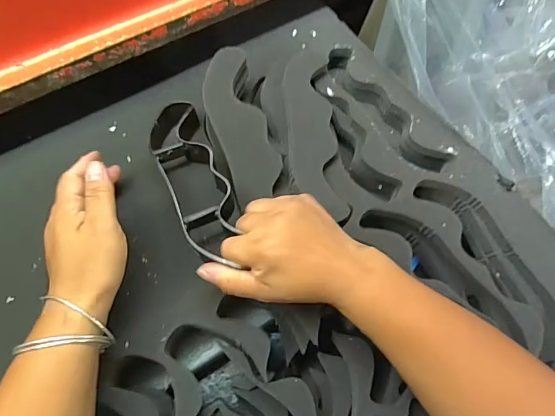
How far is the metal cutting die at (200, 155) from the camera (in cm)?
38.0
